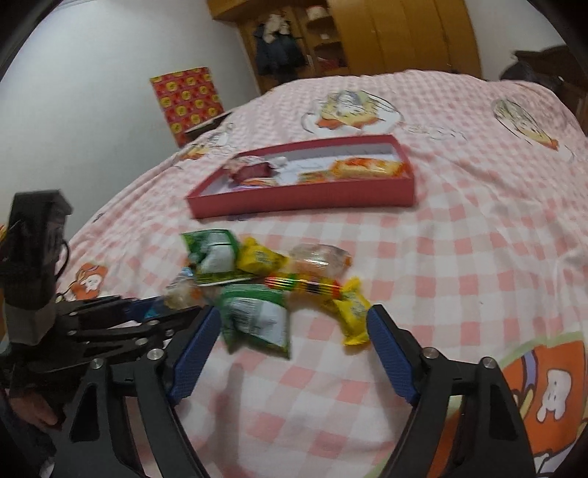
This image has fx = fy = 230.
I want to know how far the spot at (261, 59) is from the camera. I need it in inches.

Roughly 89.4 inches.

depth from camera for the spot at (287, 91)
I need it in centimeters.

Roughly 70.5 centimeters.

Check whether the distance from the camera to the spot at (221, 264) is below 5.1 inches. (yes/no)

No.

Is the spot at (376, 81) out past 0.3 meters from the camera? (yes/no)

Yes.

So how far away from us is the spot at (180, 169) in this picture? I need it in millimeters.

Roughly 581 millimeters.

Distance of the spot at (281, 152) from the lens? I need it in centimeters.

Roughly 37.6 centimeters.

